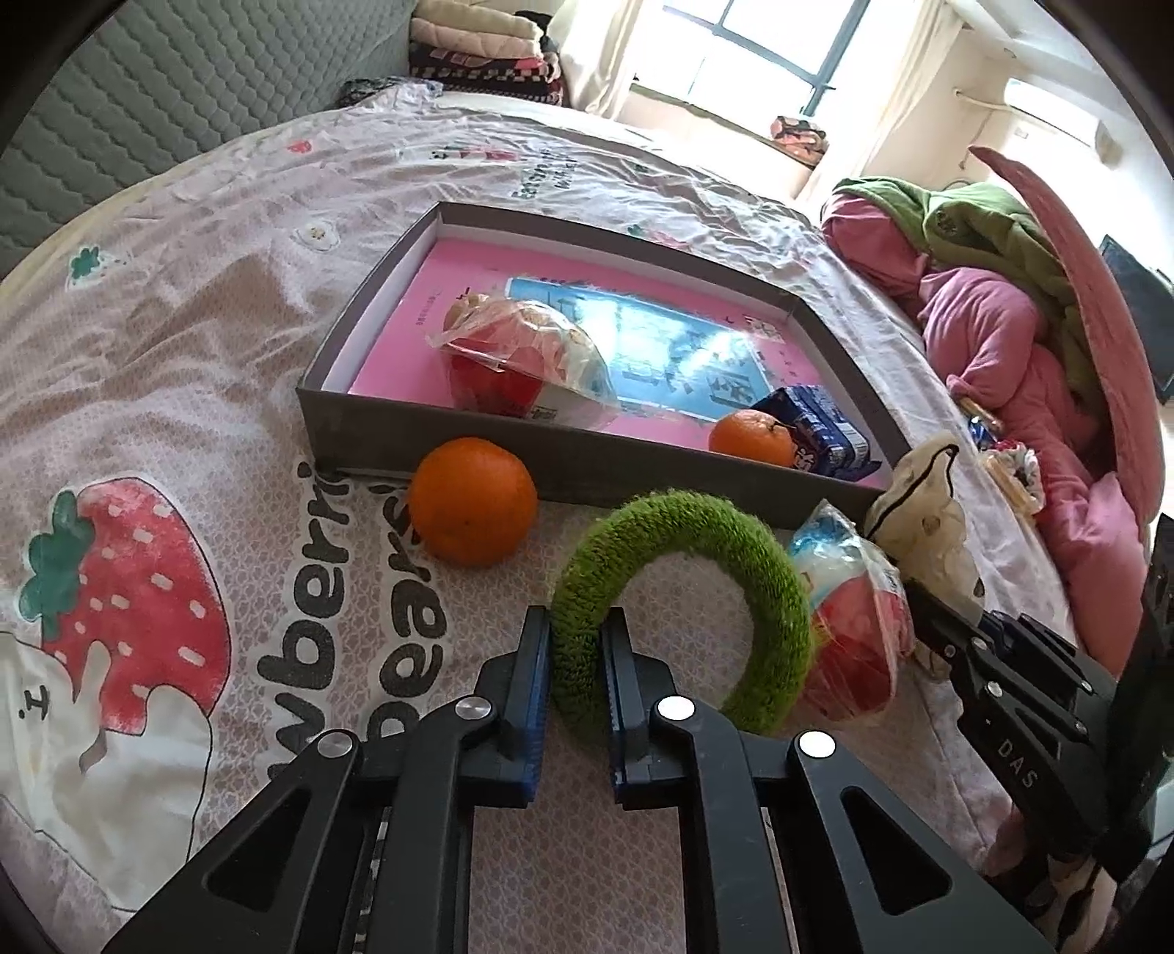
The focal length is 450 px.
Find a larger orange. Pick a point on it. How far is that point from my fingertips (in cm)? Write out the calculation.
Where the fingertips would meet: at (579, 621), depth ≈ 13.1 cm
Larger orange: at (472, 500), depth ≈ 12.4 cm
Ahead = object depth - fingertip depth = 12.4 - 13.1 = -0.7 cm
Right of the fingertips ≈ -3.0 cm
Down from the fingertips ≈ -3.6 cm
Straight-line distance = √(ahead² + right² + down²) = √((-0.7)² + (-3.0)² + (-3.6)²) = 4.7 cm
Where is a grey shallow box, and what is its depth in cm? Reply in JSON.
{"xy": [513, 448], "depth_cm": 14.4}
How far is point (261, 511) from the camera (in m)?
0.12
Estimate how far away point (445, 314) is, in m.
0.22
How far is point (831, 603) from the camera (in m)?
0.12
